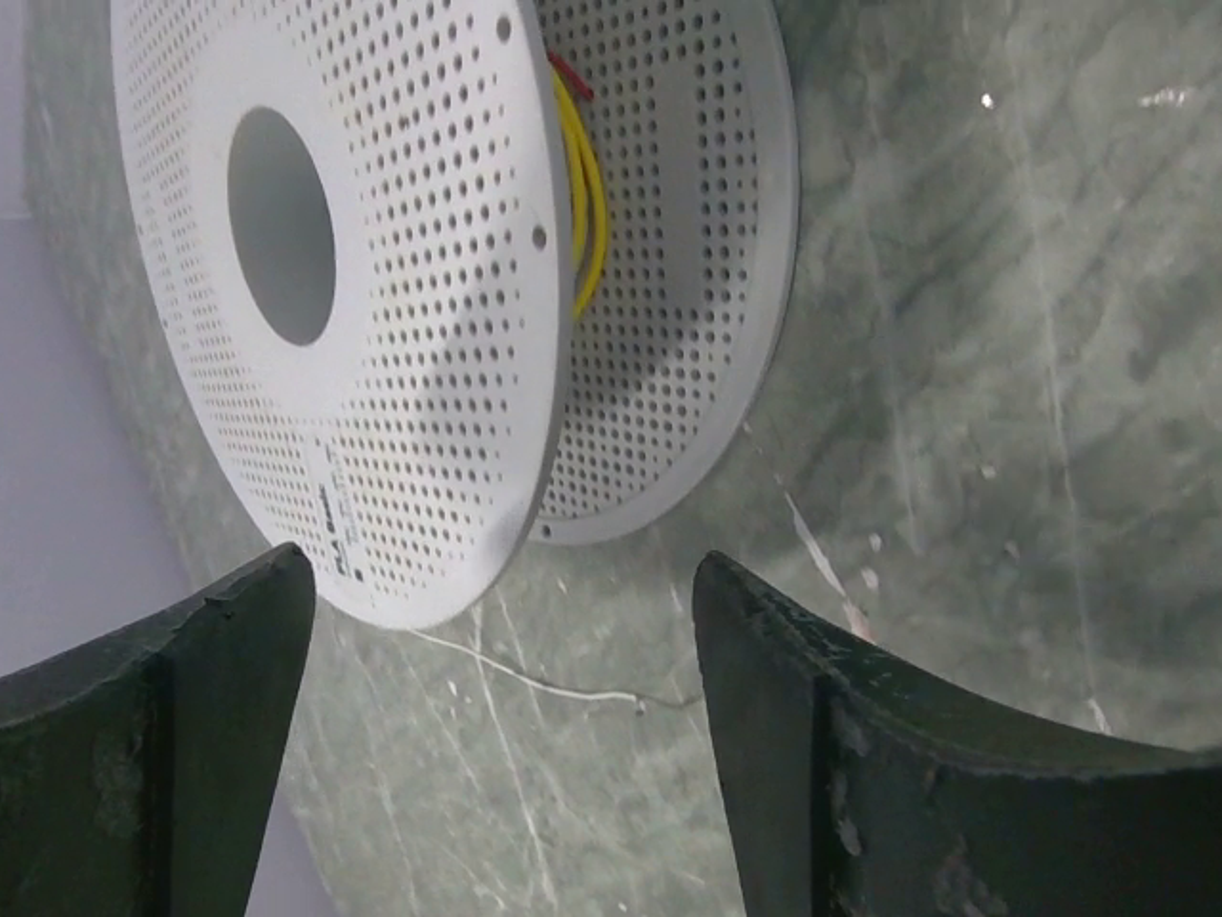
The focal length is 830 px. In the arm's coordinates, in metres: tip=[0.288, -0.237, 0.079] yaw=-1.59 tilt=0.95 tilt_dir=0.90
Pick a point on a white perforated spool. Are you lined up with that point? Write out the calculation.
White perforated spool: pixel (379, 428)
Going straight down, the gripper lands at: (737, 467)
Error right in the picture ≈ -0.047 m
Error up in the picture ≈ 0.011 m
Picture right, in the arm's axes = (cos(yaw), sin(yaw)) = (cos(-1.59), sin(-1.59)) = (-0.019, -1.000)
Picture up, in the arm's axes = (-sin(yaw), cos(yaw)) = (1.000, -0.019)
Move = error right × picture right + error up × picture up = -0.047 × (-0.019, -1.000) + 0.011 × (1.000, -0.019) = (0.012, 0.047) m
Target = tip + move = (0.288, -0.237) + (0.012, 0.047) = (0.300, -0.190) m
Length of the move = √(0.012² + 0.047²) = 0.049 m
Lined up (within 0.02 m)? 0.049 ≥ 0.02, so no
